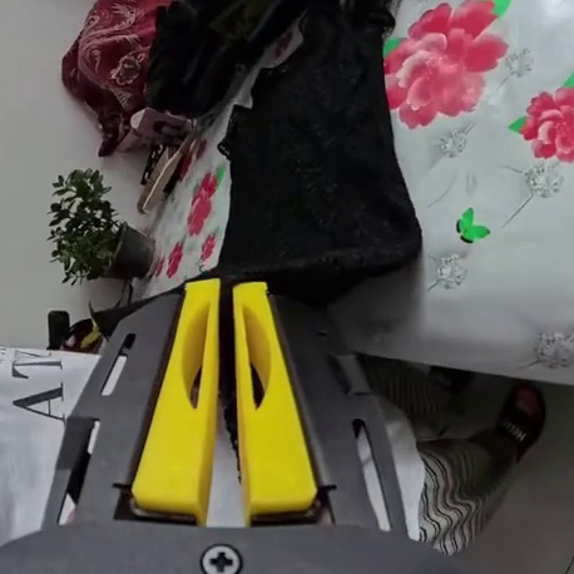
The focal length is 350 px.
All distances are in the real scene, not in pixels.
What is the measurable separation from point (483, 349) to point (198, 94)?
1014mm

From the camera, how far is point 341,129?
17.90 inches

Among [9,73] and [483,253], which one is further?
[9,73]

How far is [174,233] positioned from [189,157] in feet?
1.009

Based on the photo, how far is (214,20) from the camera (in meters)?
0.729

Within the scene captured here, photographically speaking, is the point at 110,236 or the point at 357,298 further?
the point at 110,236

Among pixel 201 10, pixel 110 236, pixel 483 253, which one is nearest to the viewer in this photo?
pixel 483 253

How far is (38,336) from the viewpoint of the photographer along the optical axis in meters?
1.302

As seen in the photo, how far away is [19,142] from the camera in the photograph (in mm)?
1234

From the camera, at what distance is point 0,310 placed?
3.961 ft

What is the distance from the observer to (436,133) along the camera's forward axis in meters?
0.361

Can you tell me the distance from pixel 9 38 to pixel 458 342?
7.127 ft

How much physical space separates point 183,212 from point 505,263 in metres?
0.986

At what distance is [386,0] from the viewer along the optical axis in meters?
0.443

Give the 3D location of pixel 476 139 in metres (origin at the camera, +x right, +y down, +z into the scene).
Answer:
(0.194, -0.143, 0.317)

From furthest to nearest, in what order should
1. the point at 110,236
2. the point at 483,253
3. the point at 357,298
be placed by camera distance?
the point at 110,236 > the point at 357,298 > the point at 483,253

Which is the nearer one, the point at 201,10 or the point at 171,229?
the point at 201,10

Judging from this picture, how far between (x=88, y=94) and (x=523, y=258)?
1780mm

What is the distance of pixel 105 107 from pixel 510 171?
1.669 meters

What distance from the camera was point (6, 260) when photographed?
1222 mm

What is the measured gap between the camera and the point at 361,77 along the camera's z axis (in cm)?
45.1

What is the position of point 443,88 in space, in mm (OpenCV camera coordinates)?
(189, -223, 360)

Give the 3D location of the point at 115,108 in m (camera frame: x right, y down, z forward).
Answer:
(-0.750, -0.835, 1.375)
